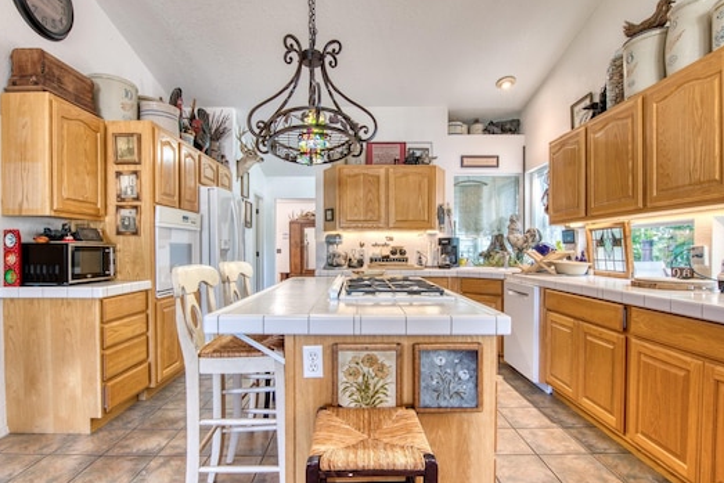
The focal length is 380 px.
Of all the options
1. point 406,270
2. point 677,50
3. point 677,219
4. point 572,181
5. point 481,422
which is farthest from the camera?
point 406,270

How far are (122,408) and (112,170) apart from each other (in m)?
1.74

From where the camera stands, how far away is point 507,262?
14.1ft

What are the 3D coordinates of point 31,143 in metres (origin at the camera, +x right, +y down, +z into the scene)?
(-1.99, -0.59, 2.27)

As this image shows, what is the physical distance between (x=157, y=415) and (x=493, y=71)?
4.35 m

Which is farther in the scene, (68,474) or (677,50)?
(677,50)

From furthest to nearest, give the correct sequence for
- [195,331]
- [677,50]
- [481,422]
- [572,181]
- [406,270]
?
[406,270], [572,181], [677,50], [195,331], [481,422]

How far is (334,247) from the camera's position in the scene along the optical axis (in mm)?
4693

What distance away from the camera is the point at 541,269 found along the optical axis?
3.29 m

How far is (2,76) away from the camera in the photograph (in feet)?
7.53

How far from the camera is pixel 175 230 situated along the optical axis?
3.25 metres

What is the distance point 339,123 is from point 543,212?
331 centimetres

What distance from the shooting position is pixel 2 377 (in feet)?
7.21

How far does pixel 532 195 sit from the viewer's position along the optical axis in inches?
179

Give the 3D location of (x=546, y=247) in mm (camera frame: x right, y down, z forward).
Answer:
(1598, 56, 3382)

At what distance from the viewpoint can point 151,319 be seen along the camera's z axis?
9.40 ft

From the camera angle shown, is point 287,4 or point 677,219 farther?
point 287,4

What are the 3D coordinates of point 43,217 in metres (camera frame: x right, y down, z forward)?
(-2.17, -0.16, 2.56)

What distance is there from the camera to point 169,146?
10.4 feet

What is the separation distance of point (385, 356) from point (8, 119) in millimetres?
2652

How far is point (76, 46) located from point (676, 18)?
3931mm

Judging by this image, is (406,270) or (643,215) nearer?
(643,215)

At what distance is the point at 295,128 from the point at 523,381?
286cm
